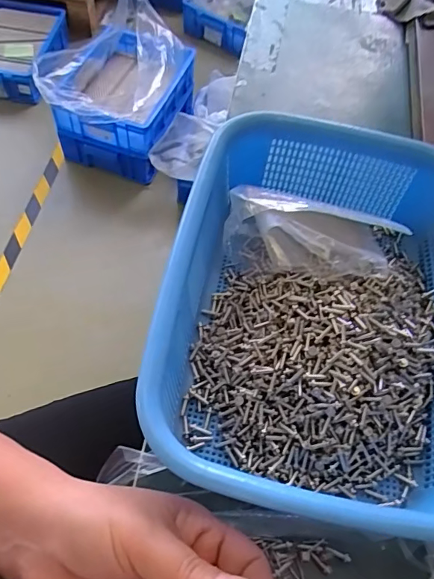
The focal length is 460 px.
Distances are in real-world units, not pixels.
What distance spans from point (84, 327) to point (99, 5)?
1323 millimetres

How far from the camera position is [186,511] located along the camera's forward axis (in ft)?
0.774

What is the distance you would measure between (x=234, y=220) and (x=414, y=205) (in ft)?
0.505

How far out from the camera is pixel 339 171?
39.7 cm

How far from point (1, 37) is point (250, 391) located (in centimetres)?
183.0

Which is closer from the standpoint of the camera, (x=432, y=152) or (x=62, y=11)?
(x=432, y=152)

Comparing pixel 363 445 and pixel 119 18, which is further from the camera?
pixel 119 18

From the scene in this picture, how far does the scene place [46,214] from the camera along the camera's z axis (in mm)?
1397

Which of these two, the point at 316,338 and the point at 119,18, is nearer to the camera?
the point at 316,338

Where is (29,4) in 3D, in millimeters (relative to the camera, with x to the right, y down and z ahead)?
(-682, -1021, 1770)

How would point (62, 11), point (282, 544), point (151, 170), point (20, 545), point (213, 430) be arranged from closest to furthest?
point (20, 545) < point (282, 544) < point (213, 430) < point (151, 170) < point (62, 11)

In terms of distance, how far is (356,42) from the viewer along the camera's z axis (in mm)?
578

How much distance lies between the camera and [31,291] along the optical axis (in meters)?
1.225

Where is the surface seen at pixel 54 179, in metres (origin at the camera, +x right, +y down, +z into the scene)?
(-0.510, -0.335, 1.474)

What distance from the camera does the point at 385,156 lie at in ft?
1.247

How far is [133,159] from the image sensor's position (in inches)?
56.03

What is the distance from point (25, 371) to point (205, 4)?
145.2 centimetres

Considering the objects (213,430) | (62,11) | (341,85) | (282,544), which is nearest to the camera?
(282,544)

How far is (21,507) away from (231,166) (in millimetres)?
288

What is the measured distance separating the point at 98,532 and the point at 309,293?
20.2 centimetres

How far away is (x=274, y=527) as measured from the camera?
0.263 m

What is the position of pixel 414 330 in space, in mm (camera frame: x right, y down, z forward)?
(137, 30, 323)

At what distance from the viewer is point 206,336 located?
0.329 meters
